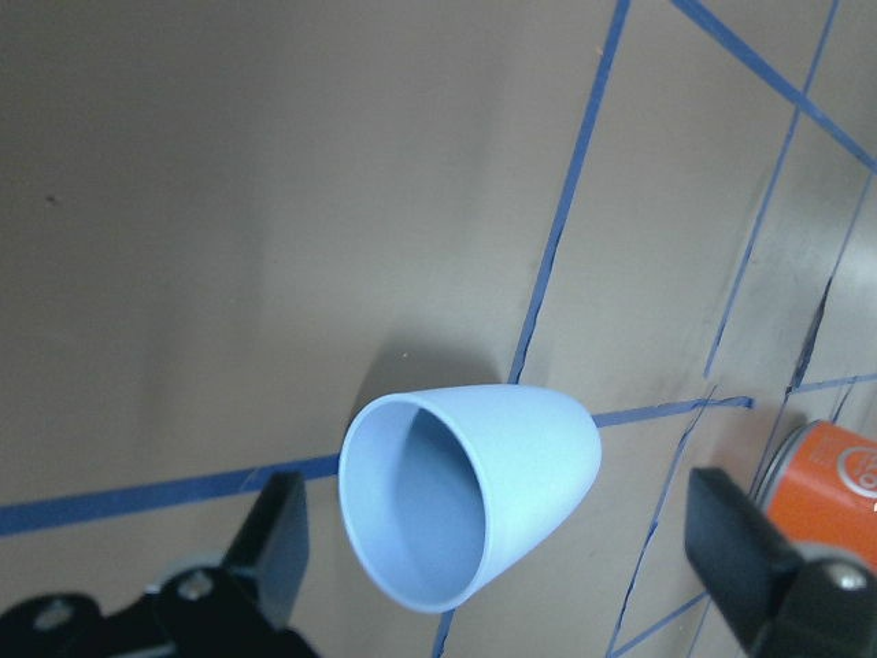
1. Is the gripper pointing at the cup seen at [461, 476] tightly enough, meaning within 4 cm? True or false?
False
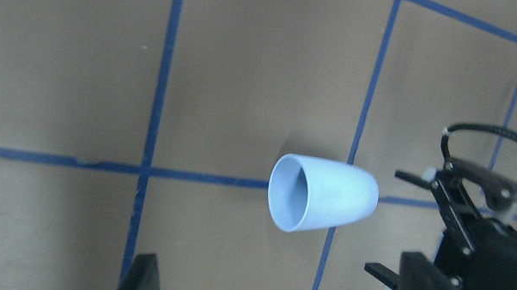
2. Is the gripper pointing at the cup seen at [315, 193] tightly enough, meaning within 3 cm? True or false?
False
